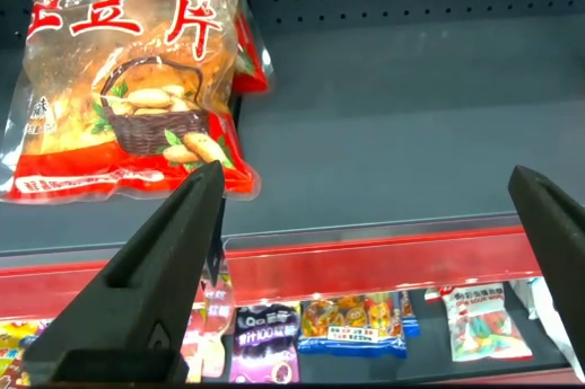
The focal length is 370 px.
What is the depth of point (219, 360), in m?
0.55
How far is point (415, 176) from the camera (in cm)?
26.3
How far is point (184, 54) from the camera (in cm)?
24.5
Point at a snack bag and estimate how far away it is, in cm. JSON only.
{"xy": [350, 323], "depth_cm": 53.6}
